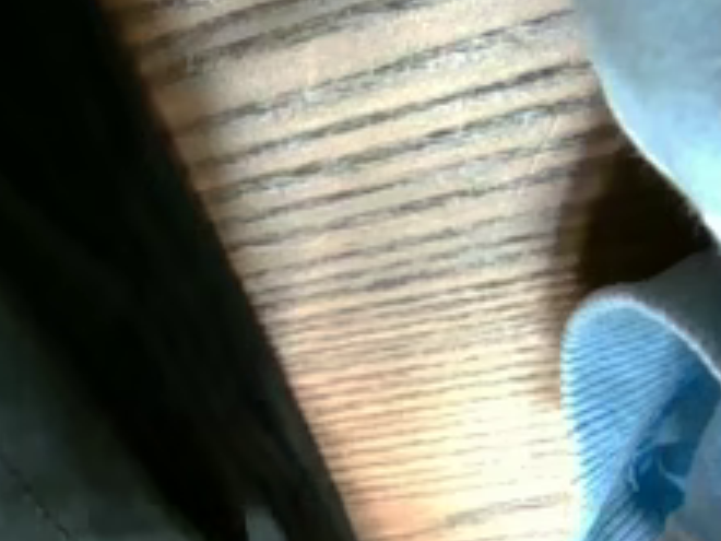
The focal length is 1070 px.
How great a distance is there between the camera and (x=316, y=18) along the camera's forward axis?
0.102 metres

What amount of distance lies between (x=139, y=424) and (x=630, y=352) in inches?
2.36

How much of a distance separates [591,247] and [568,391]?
0.017 meters

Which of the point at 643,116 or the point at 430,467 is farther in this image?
the point at 430,467

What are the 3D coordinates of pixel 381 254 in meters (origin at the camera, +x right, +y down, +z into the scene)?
(0.002, -0.002, 0.125)

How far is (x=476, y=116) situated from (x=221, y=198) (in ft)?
0.091

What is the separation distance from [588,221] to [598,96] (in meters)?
0.017

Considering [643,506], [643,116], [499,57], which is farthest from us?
[643,506]

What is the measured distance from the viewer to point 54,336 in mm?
125

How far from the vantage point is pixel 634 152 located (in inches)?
4.57

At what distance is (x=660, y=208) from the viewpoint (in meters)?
0.122

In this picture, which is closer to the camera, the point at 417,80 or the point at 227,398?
the point at 417,80

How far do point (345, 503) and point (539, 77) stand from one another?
0.262ft

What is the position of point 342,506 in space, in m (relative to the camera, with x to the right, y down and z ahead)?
(-0.003, 0.036, 0.165)

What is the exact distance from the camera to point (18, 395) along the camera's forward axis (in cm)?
12.9

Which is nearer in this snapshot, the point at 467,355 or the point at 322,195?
the point at 322,195

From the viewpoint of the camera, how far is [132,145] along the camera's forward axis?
109 mm

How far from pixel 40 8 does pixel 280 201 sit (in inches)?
1.33

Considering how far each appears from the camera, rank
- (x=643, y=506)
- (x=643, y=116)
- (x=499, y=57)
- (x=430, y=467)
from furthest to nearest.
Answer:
(x=430, y=467) → (x=643, y=506) → (x=499, y=57) → (x=643, y=116)

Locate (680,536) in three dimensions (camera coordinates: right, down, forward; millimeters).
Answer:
(30, 26, 109)

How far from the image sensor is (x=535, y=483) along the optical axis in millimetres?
162

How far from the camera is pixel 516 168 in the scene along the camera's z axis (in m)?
0.116

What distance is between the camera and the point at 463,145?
11.4 centimetres
